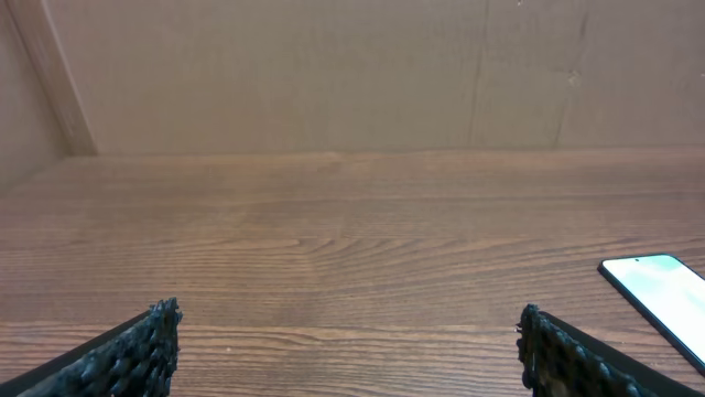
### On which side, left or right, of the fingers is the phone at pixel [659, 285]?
right

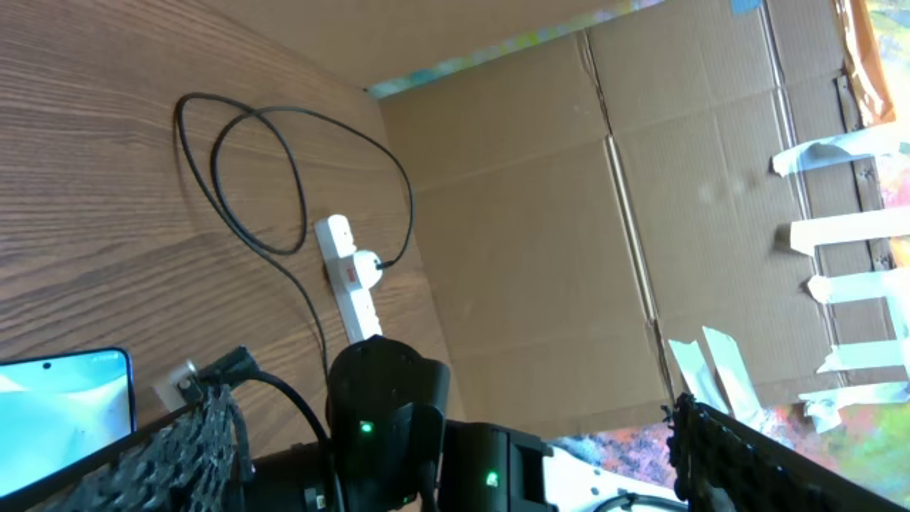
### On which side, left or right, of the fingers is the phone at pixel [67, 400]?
left

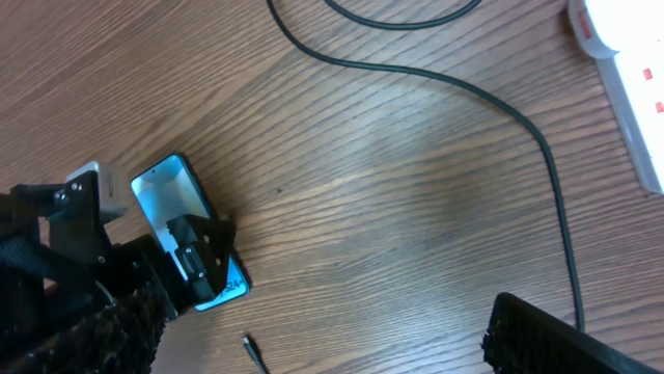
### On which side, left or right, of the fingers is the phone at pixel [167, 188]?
left

